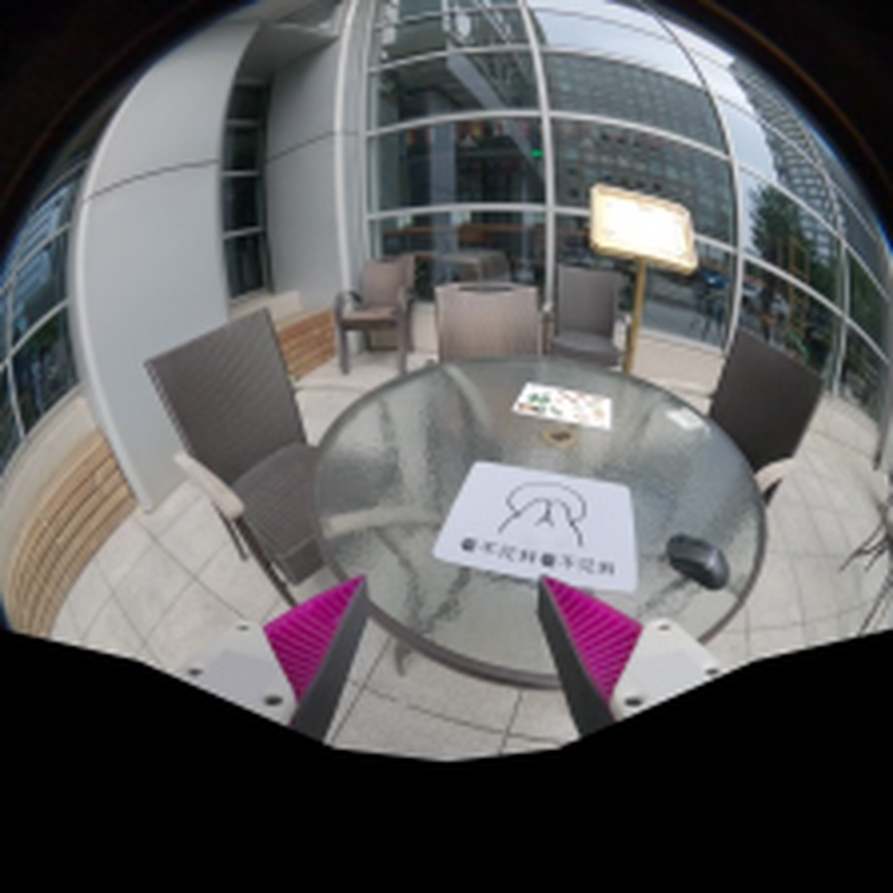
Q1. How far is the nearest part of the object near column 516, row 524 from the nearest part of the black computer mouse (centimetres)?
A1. 4.2

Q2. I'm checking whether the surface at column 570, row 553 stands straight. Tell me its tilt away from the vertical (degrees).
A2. 89

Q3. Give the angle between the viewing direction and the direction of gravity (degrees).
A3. 55

